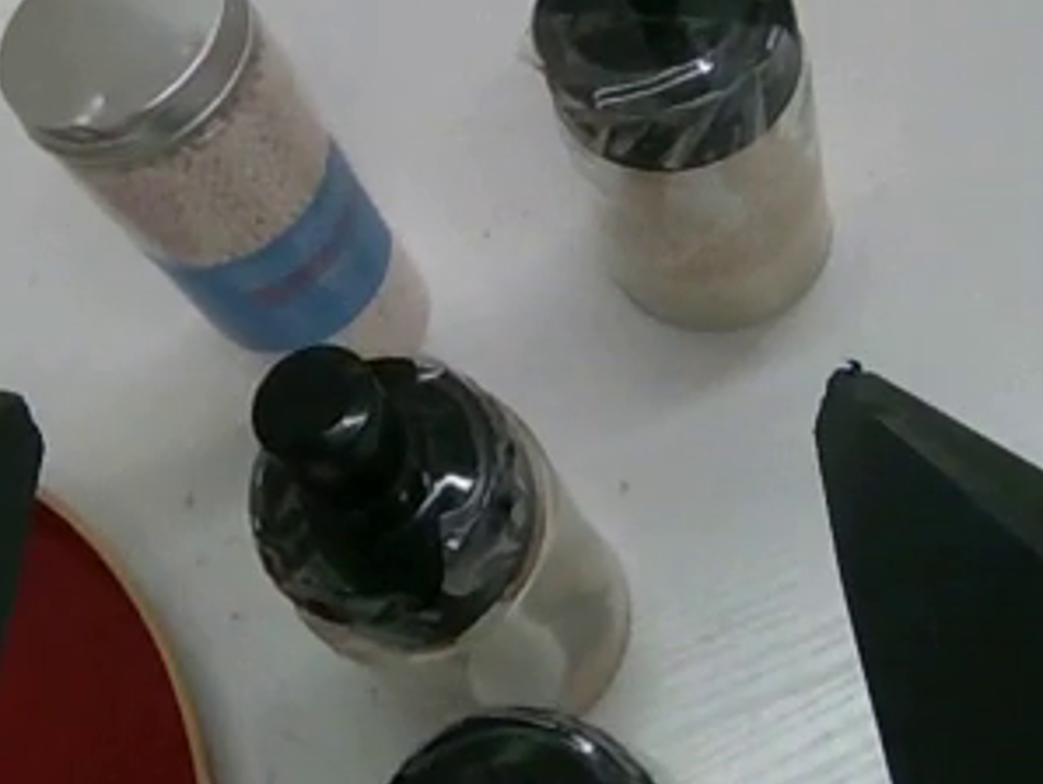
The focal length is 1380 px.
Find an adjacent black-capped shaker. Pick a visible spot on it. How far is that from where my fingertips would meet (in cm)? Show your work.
Where the fingertips would meet: pixel (421, 415), depth ≈ 14.9 cm
Adjacent black-capped shaker: pixel (418, 530), depth ≈ 26.8 cm
Ahead = object depth - fingertip depth = 26.8 - 14.9 = 11.9 cm
Right of the fingertips ≈ -0.5 cm
Down from the fingertips ≈ 3.8 cm
Distance = √(ahead² + right² + down²) = √(11.9² + (-0.5)² + 3.8²) = 12.5 cm
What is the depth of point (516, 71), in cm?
46.6
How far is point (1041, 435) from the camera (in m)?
0.356
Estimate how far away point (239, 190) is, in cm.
32.4
